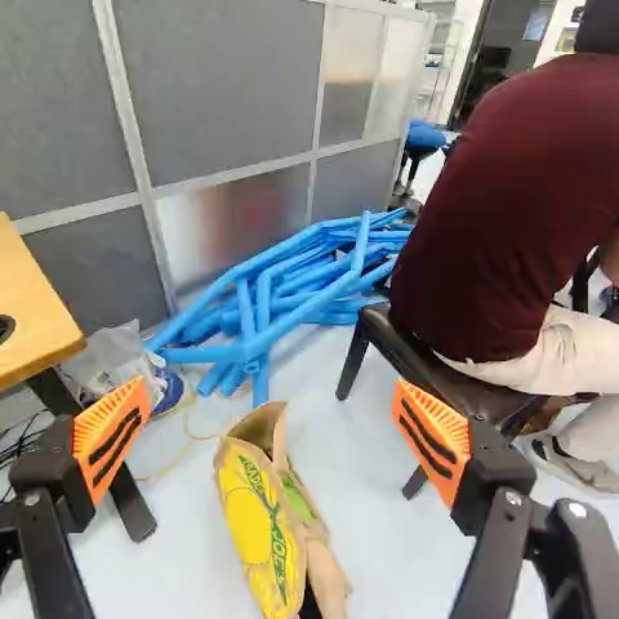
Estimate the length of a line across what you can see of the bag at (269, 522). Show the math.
Physical size: about 22.6 cm
Endpoints: (232, 536), (314, 507)
Size in pixels = sqrt((314 - 232)^2 + (536 - 507)^2) = 87 px
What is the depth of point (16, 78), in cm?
69.4
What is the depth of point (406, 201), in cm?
242.8
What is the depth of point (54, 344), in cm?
41.6
